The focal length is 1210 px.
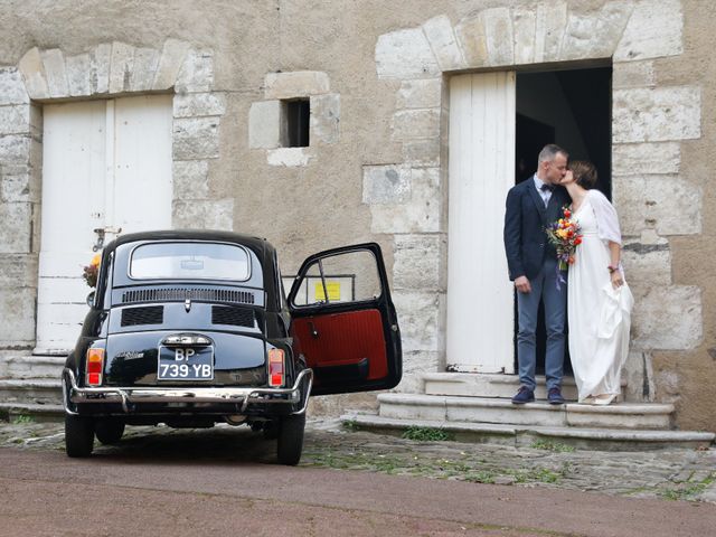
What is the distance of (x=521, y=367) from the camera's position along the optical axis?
9180 millimetres

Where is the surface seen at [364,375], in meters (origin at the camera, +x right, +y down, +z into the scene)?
(0.04, 0.74, 8.35)

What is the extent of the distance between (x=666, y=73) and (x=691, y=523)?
13.9 feet

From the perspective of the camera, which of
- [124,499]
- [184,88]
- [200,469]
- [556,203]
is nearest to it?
[124,499]

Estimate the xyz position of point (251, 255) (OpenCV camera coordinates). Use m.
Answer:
(-0.72, -0.09, 8.13)

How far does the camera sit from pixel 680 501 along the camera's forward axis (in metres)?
6.65

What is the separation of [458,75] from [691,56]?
2.00m

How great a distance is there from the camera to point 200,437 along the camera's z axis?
30.3 feet

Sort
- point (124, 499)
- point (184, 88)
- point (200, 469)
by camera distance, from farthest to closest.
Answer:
1. point (184, 88)
2. point (200, 469)
3. point (124, 499)

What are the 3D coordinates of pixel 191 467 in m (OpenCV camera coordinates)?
(-1.02, 1.22, 7.39)

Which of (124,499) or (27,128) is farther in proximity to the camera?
(27,128)

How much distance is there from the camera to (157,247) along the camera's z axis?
8078 millimetres

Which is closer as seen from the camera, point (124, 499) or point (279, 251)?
point (124, 499)

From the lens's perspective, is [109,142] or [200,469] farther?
[109,142]

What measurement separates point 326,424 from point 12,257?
3.73m

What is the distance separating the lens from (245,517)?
5.71m

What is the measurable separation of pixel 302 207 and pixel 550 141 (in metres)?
3.27

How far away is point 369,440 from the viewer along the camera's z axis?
9.02 meters

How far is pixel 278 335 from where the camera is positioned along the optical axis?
7.63 metres

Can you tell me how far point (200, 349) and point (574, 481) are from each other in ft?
7.85

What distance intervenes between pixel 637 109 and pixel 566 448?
268 centimetres

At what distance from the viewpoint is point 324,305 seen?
8.39 metres

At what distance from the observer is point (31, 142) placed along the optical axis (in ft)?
37.9
